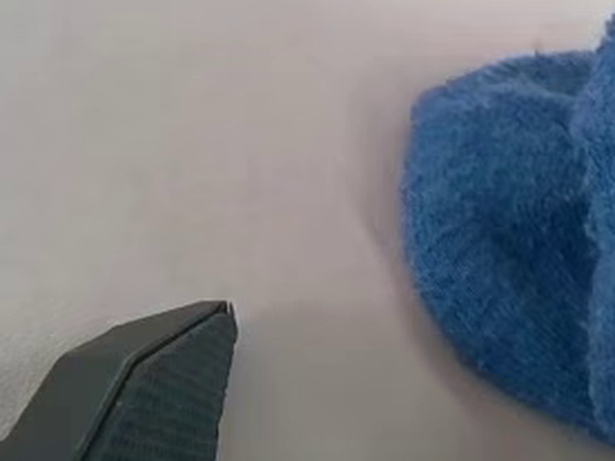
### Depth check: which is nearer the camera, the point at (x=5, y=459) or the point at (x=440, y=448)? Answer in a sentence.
Between the point at (x=440, y=448) and the point at (x=5, y=459), the nearer to the camera turns out to be the point at (x=5, y=459).

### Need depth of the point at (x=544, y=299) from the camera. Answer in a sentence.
The depth of the point at (x=544, y=299) is 12.0 cm.

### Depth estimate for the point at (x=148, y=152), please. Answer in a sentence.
The point at (x=148, y=152) has a depth from the camera of 12.8 cm.

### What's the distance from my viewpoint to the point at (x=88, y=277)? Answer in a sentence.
In this image, the depth of the point at (x=88, y=277) is roughly 11.5 cm.

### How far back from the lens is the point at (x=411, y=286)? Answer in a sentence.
The camera sees the point at (x=411, y=286) at a depth of 13.1 cm.

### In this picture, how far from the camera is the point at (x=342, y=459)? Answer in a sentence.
The photo places the point at (x=342, y=459) at a depth of 11.3 cm.

